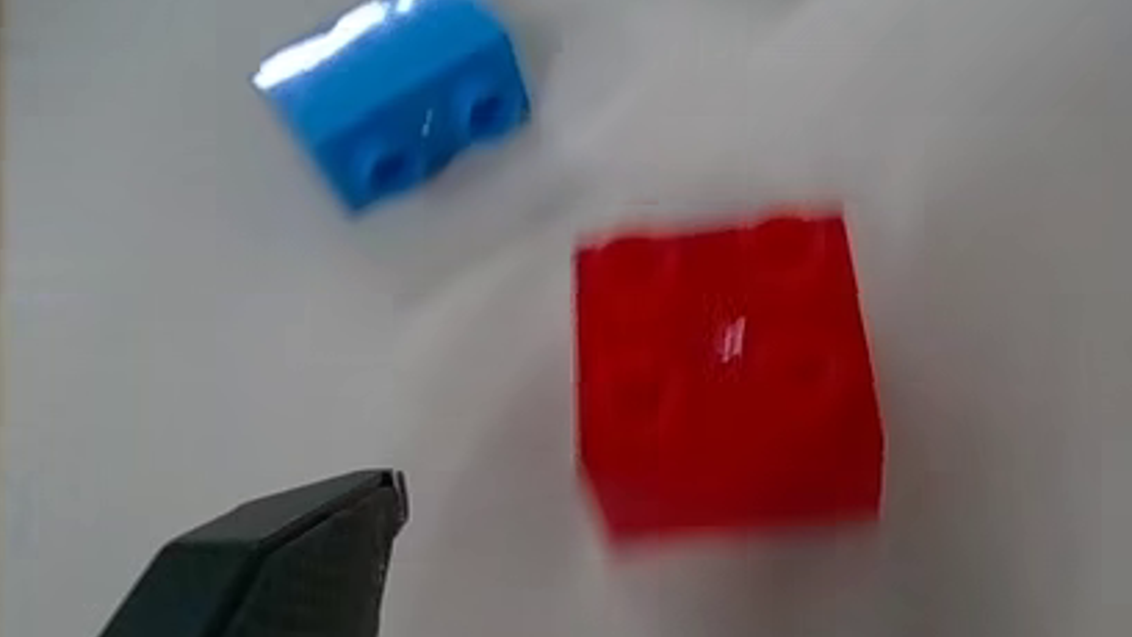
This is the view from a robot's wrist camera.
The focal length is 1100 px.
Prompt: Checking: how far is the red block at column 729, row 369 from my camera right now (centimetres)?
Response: 12.0 centimetres

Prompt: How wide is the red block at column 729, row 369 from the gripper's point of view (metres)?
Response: 0.033 metres

